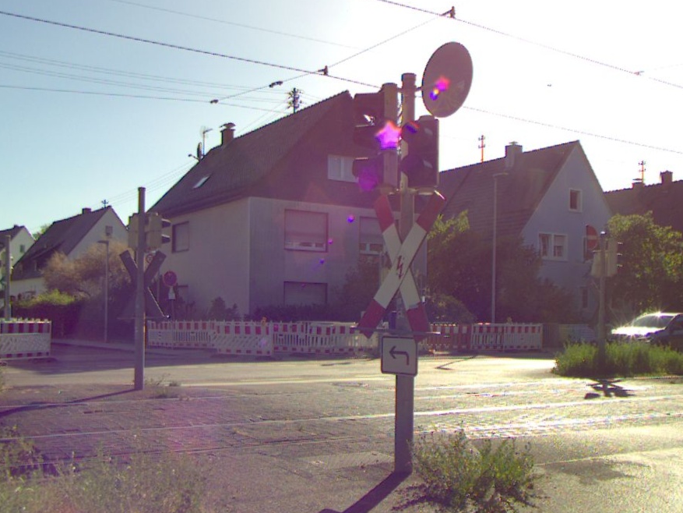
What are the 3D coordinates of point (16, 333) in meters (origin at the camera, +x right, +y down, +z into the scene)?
(-8.48, 1.92, 19.40)

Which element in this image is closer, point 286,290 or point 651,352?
point 651,352

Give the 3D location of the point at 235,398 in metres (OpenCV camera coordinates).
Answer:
(-1.55, 1.98, 11.00)

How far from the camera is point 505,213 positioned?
146 feet

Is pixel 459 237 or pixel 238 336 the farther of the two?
pixel 459 237

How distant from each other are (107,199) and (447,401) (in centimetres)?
5306

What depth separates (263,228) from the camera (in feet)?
111

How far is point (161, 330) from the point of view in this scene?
97.0ft

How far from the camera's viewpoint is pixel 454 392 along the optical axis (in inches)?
491

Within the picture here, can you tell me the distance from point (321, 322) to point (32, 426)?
18454 millimetres

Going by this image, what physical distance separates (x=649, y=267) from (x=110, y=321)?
1103 inches

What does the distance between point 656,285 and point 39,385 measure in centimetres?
3686

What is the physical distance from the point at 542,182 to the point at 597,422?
3573 centimetres

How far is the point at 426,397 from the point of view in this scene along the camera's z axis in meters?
11.5

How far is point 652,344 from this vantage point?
74.4 ft

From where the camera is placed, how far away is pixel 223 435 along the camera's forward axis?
25.5 feet

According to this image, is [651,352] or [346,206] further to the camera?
[346,206]

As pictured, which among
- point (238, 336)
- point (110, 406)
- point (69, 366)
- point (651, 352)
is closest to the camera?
point (110, 406)

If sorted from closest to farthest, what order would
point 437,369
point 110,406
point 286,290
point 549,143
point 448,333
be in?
point 110,406 < point 437,369 < point 448,333 < point 286,290 < point 549,143

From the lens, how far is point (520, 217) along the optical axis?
43182 mm

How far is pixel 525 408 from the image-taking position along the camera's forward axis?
35.0 feet

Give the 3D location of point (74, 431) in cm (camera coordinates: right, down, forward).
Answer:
(-278, 173, 770)

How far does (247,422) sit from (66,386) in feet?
15.6
